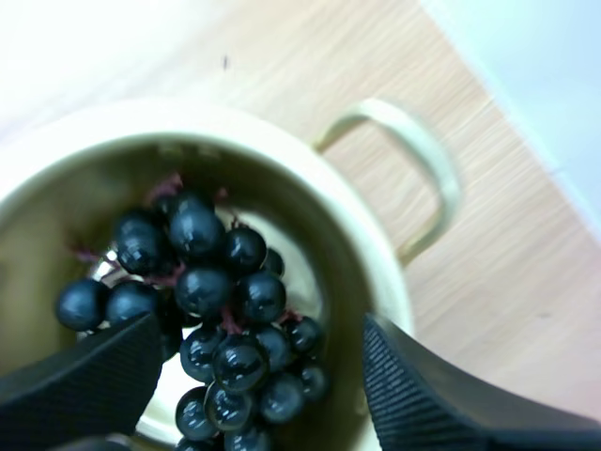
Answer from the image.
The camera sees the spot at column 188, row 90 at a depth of 7.9 inches.
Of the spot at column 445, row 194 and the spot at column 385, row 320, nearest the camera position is the spot at column 385, row 320.
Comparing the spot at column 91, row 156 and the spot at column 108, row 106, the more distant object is the spot at column 108, row 106.
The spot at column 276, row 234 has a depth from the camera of 7.5 inches.
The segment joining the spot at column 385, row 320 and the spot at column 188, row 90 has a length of 6.5 inches.
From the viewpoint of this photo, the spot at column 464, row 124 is 8.2 inches away.
